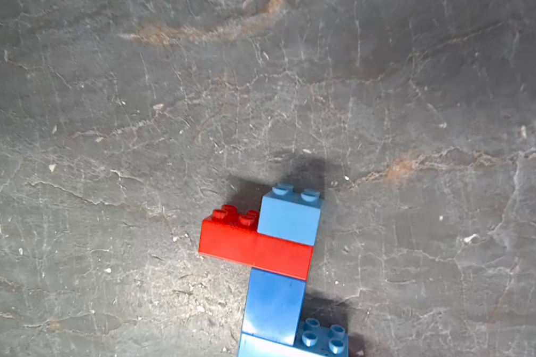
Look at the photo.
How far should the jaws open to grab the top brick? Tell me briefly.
That'd be about 3.2 centimetres.
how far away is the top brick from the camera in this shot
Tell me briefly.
Around 19.4 centimetres.
